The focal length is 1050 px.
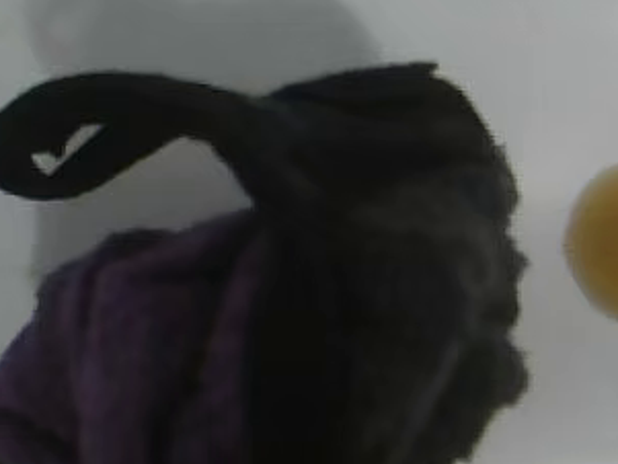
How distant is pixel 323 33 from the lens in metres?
0.16

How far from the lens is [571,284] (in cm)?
15.4

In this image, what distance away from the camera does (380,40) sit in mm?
158

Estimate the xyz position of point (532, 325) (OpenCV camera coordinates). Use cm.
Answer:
(3.2, 1.3, 15.5)

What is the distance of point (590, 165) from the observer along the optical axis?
15.4cm

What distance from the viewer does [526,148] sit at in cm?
15.5

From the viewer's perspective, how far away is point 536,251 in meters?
0.15

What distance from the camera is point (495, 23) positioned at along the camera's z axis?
156 millimetres

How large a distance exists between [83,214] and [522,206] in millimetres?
67

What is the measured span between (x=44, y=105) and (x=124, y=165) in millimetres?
15

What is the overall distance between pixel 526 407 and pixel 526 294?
16mm

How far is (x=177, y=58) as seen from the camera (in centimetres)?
16.3

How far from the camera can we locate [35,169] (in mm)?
165

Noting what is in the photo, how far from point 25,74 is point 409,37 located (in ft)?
0.20

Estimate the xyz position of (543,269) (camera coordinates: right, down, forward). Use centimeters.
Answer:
(3.3, 0.5, 15.5)

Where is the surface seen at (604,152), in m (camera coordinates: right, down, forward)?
(0.041, -0.011, 0.154)
